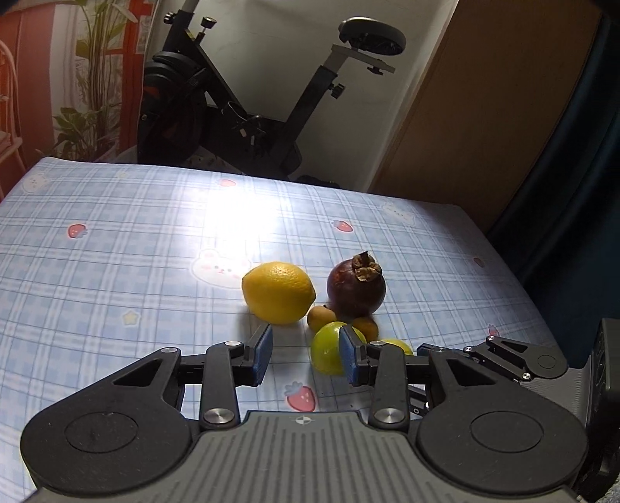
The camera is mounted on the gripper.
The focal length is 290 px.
Quick check: width of the lemon located at (278, 292)? Give it in cm. Answer: 5.7 centimetres
At what distance from the camera does the small brown fruit located at (319, 315) appear? Give it in cm. Answer: 26.0 centimetres
